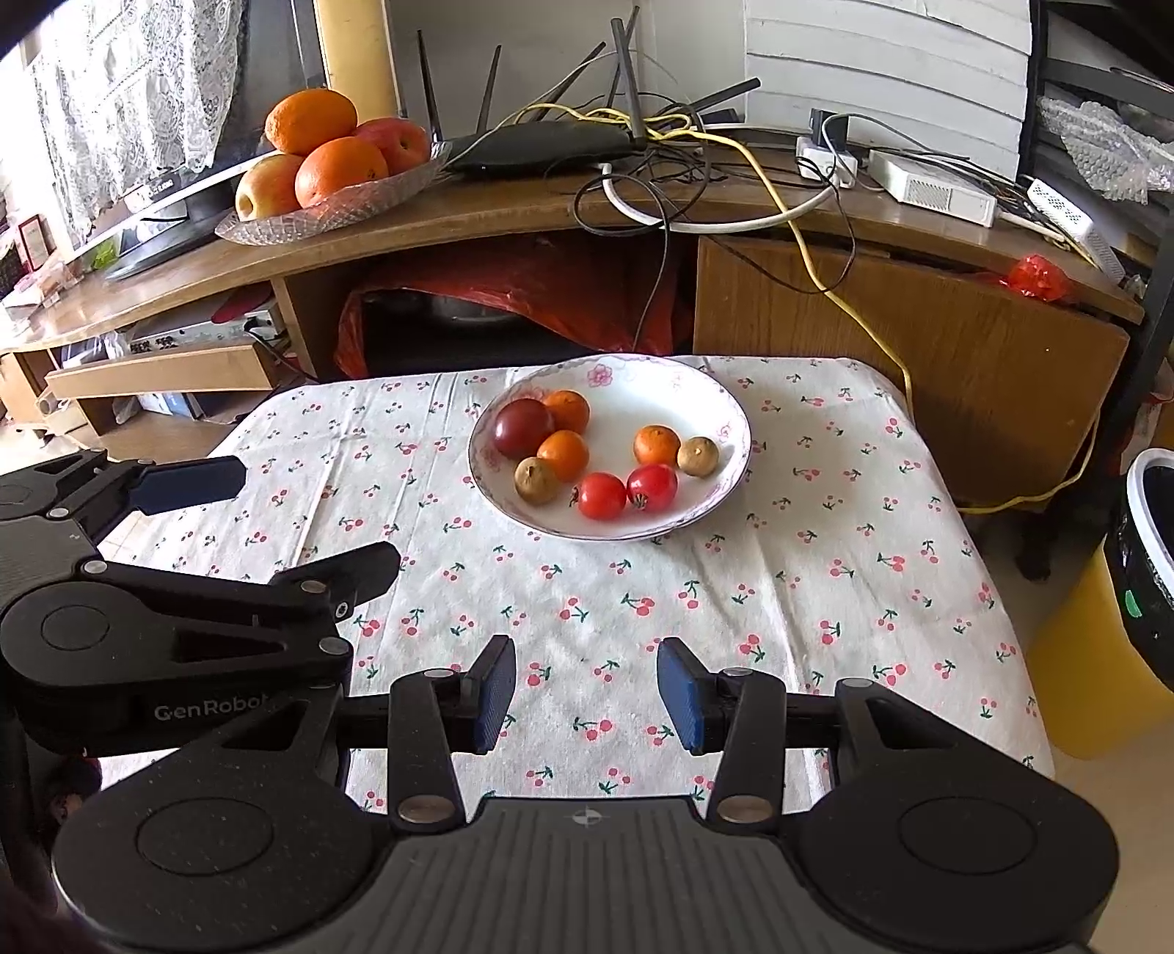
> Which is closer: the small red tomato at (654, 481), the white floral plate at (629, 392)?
The small red tomato
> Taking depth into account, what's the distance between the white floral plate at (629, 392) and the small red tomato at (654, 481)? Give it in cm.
11.5 centimetres
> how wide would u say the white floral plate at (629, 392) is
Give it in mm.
181 millimetres
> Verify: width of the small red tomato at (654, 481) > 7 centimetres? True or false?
False
